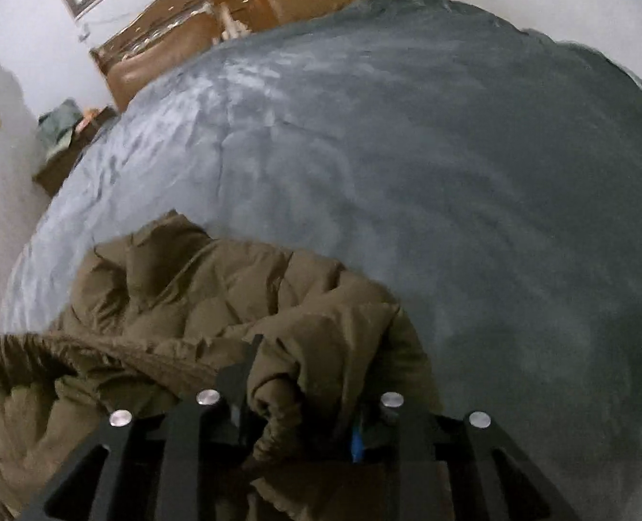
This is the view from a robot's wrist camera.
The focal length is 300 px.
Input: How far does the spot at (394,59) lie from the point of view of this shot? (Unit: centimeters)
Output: 51.8 cm
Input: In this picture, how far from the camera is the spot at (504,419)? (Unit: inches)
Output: 5.5 in
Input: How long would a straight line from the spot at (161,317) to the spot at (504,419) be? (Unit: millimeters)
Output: 262 mm
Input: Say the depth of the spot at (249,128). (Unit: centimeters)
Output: 47.6 cm
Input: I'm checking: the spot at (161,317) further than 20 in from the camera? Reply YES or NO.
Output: NO
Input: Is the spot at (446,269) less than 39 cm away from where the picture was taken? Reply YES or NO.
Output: YES
